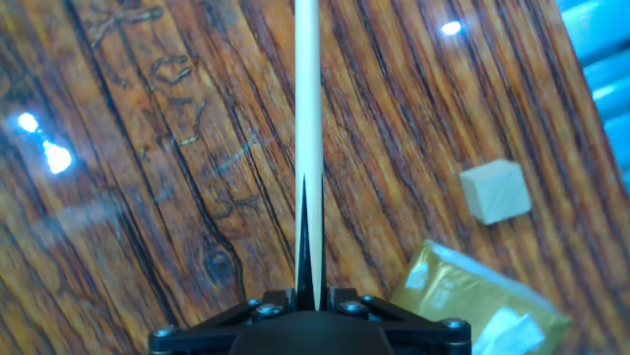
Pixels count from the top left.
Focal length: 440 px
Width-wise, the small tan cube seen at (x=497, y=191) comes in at 0.040 metres.
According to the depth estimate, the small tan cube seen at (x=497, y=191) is 0.281 metres from the camera.
